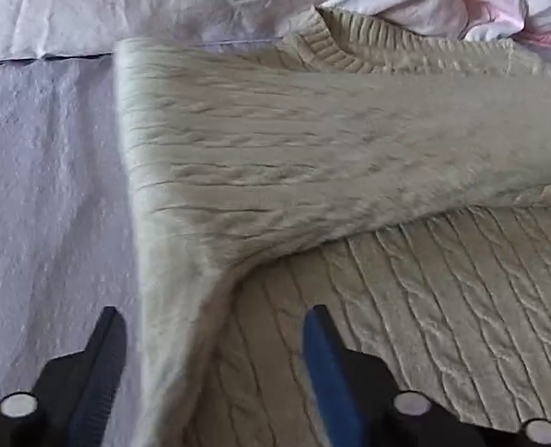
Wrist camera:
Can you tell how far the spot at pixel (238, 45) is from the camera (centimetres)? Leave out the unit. 32.0
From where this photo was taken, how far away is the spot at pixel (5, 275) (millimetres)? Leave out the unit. 175
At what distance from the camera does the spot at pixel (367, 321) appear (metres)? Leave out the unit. 0.178
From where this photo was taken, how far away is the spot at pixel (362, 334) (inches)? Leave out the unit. 6.9
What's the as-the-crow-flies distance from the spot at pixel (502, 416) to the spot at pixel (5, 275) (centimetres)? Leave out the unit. 21.6
